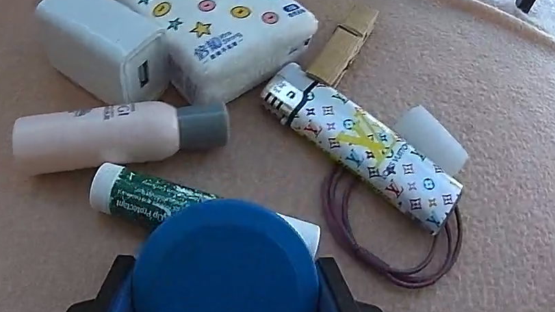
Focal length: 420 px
If this image were shown on a transparent display and viewed from its back, is the grey cap at 204,128 to the left or right of the patterned lighter at 365,150?
right

If a scanner moves across this frame right to left, which of the grey cap at 204,128 or the wooden clothespin at 348,44 gets scanned earlier?
the wooden clothespin

With the camera turning leftward, would whatever is at the centre of the current view leave the shot earlier or later than the patterned lighter at 365,150?
later

Once the image is turned upside down by a half-turn rotation, is the white charger at 98,40 on the right or left of the blue round disc at 225,287?
right

If someone pokes the right side of the blue round disc at 225,287 from the camera's perspective, does it slide farther or closer with respect to the wooden clothespin at 348,44?
farther

Two boxes are each made to snugly fit one item, the grey cap at 204,128 or the blue round disc at 225,287. Which box is made for the grey cap at 204,128, the bigger box or the smaller box?
the smaller box

